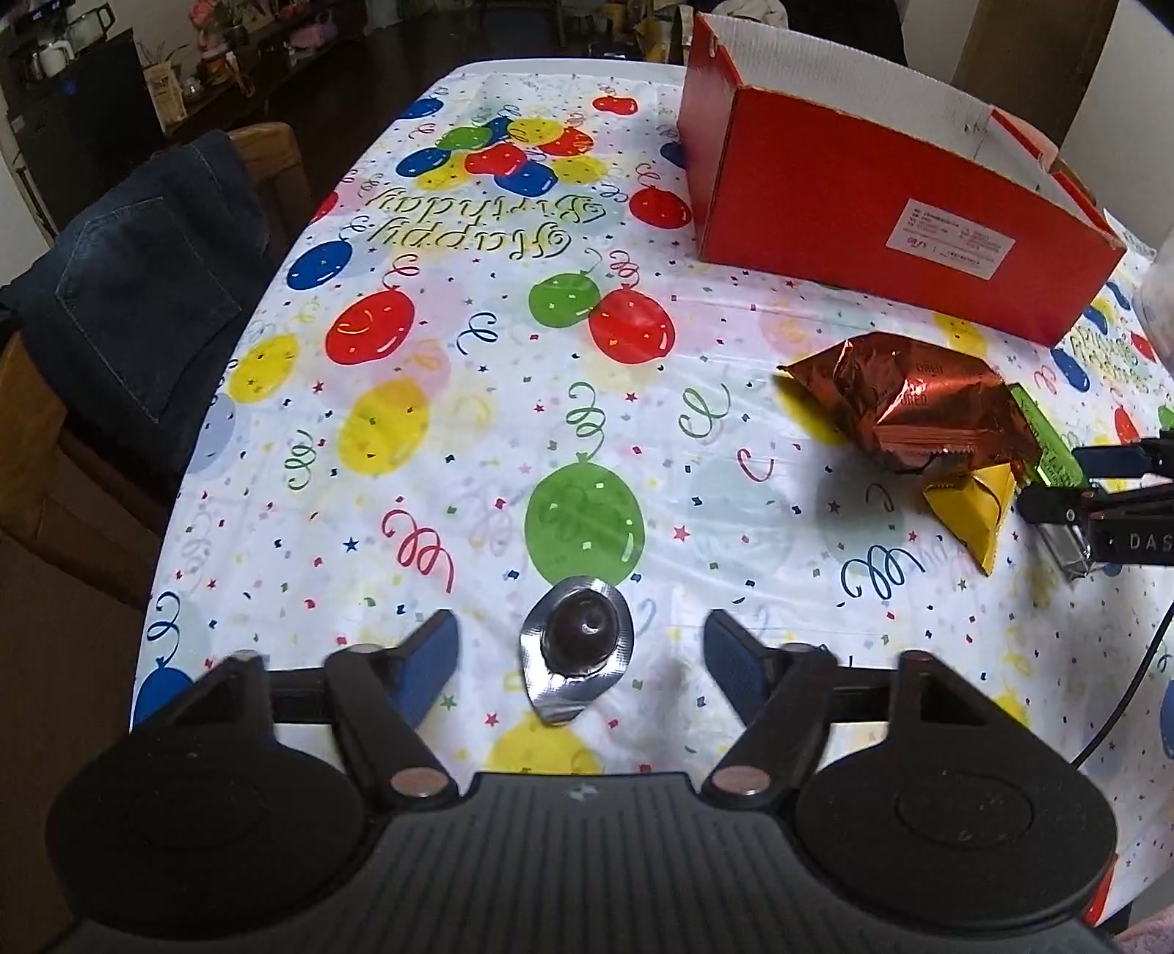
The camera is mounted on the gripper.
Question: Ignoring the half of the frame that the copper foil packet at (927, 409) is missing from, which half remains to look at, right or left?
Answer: right

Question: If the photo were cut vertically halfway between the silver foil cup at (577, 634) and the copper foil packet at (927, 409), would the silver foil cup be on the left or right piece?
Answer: left

